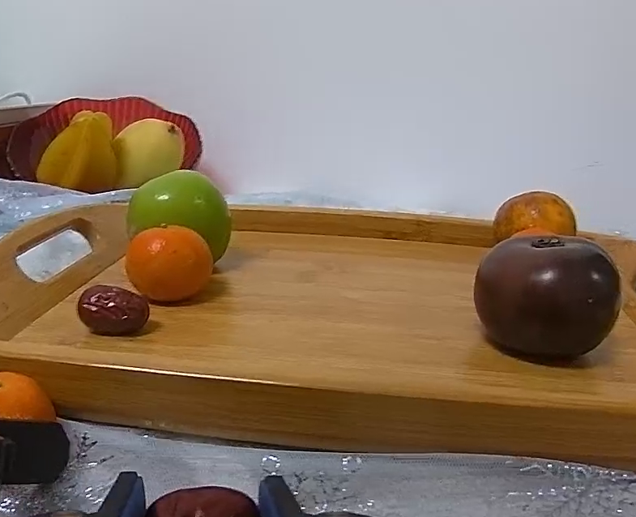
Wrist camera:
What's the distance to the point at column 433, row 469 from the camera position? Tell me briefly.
About 173mm.
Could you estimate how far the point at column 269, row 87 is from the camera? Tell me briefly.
Around 737mm.
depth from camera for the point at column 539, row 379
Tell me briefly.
221mm, roughly.
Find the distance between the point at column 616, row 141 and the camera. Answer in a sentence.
I'd say 682mm.
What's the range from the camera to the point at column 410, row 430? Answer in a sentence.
The depth is 177mm.
